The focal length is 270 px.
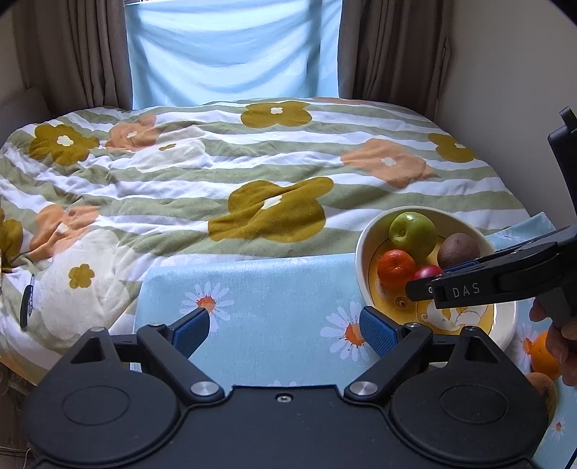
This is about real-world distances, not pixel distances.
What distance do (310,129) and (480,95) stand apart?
0.835m

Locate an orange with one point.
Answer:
(543, 356)

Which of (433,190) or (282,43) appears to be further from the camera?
(282,43)

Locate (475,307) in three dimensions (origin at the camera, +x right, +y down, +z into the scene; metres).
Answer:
(0.211, 0.063, 0.237)

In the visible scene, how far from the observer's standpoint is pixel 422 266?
0.879ft

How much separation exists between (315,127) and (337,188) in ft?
1.238

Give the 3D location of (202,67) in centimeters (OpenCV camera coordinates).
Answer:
(-42.1, -94.1, 110.8)

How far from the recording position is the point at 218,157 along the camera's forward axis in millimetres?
757

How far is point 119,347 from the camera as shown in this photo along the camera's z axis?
0.276 feet

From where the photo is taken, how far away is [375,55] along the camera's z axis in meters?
1.027

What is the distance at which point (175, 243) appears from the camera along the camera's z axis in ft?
1.751

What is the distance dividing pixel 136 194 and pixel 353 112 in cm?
84.9

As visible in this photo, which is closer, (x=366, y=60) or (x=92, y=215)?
(x=92, y=215)

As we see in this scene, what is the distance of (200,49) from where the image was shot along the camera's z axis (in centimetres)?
103.3

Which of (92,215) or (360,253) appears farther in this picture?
(92,215)

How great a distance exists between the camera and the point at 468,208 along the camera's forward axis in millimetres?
608

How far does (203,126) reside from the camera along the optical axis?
85.3cm

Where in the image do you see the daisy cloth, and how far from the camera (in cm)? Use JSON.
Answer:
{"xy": [273, 288], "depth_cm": 26.4}

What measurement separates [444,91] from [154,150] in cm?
138.7
